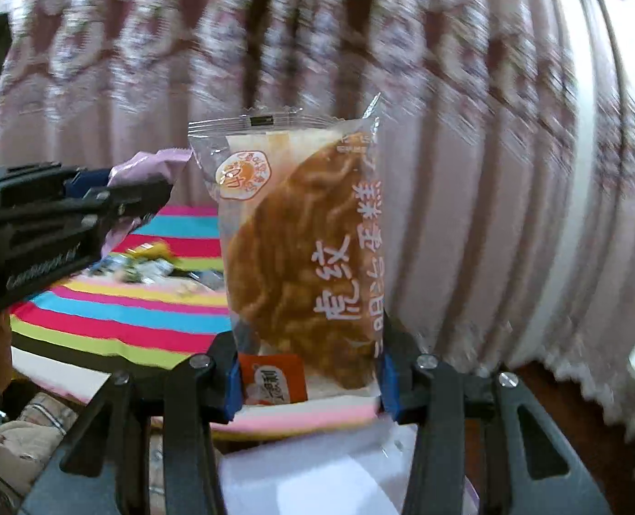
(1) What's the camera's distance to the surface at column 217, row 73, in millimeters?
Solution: 573 millimeters
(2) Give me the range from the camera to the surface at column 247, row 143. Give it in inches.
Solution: 3.1 inches
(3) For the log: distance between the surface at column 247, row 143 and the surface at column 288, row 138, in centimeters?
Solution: 1.3 centimeters
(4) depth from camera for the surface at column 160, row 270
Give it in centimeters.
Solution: 69.2 centimeters
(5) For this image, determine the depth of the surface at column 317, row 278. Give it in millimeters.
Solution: 84 millimeters
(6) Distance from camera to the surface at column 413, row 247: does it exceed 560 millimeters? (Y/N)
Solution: Y
